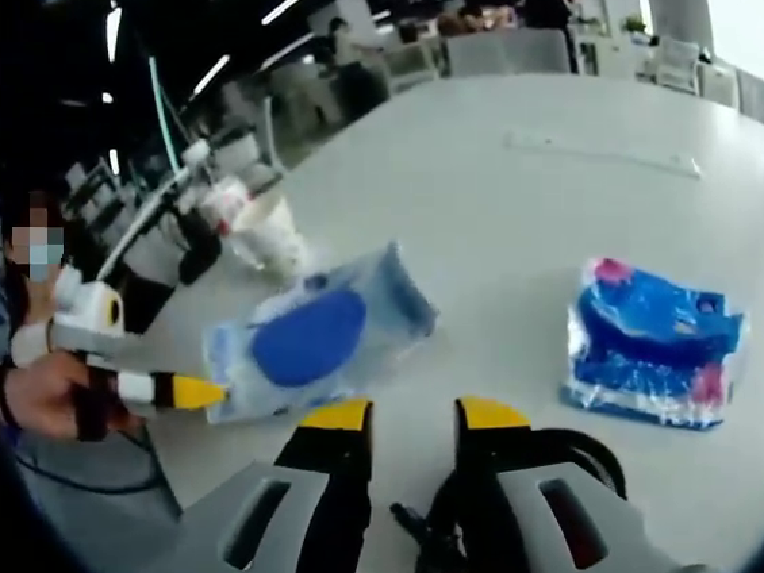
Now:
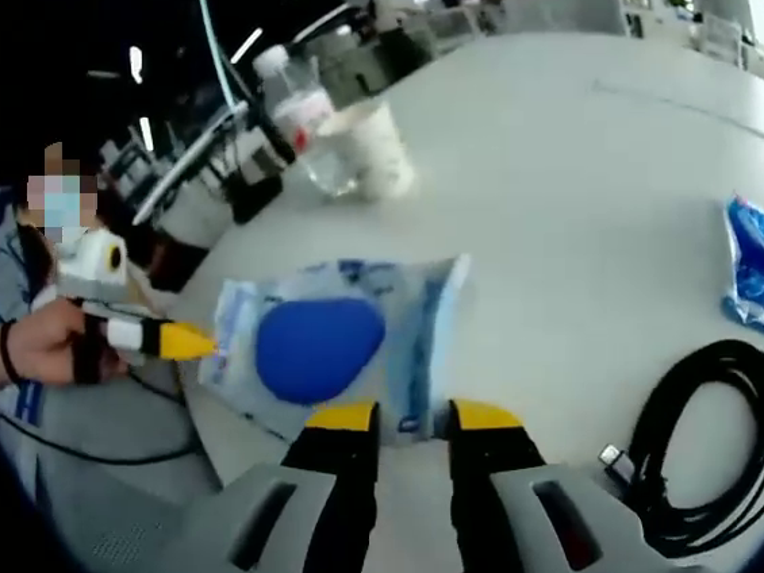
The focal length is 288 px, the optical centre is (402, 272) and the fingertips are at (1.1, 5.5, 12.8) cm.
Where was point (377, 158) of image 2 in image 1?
[278, 248]
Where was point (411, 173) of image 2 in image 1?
[309, 255]
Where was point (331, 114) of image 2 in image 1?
[246, 202]
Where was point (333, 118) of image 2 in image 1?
[246, 207]
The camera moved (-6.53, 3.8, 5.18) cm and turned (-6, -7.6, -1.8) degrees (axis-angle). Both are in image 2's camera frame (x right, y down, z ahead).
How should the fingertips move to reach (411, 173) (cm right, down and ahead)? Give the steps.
Match in image 1: (309, 255)
Lens distortion: small
With the camera's turn undone = (309, 255) rotated by (6, 7.6, 1.8) degrees = (350, 223)
Shift in x = 350 - 411 = -61 px
Pixels from centre = 350 - 402 = -52 px
Depth = (focal length × move right - pixels from centre × move ahead) / shift = (288 × (-6.53) - (-52) × 5.18) / (-61) = (-1880.64 - (-269.36)) / (-61) = -1611.28 / (-61) = 26.4 cm
Right of the camera ≈ 0.8 cm
Down from the camera ≈ -9.5 cm
From the fingertips = (right, down, depth) - fingertips = (0.8, -9.5, 26.4) - (1.1, 5.5, 12.8) = (-0.3, -15.0, 13.6) cm
Between the fingers? no
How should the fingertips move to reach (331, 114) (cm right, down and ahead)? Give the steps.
Match in image 1: (246, 202)
Lens distortion: too large to triangulate
Depth ≈ 24.2 cm
Right of the camera ≈ -6.9 cm
Down from the camera ≈ -15.4 cm
From the fingertips = (right, down, depth) - fingertips = (-6.9, -15.4, 24.2) - (1.1, 5.5, 12.8) = (-8.0, -20.9, 11.4) cm
Between the fingers? no
